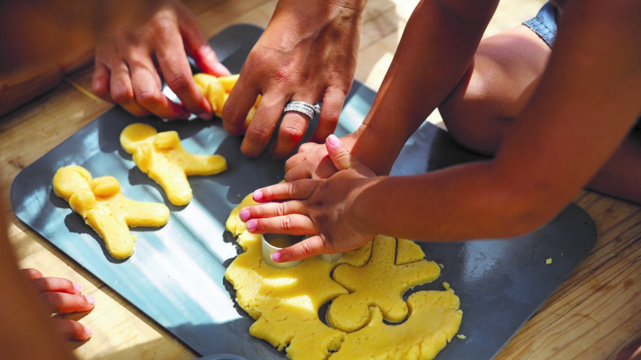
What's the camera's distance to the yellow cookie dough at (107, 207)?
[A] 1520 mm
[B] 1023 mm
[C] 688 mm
[C]
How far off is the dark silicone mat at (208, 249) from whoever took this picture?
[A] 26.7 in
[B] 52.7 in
[A]
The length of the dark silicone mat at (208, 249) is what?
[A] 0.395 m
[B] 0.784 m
[A]
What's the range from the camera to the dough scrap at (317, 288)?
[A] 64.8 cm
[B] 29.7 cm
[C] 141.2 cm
[A]
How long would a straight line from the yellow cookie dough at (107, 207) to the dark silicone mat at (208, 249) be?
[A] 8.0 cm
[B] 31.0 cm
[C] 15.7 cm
[A]
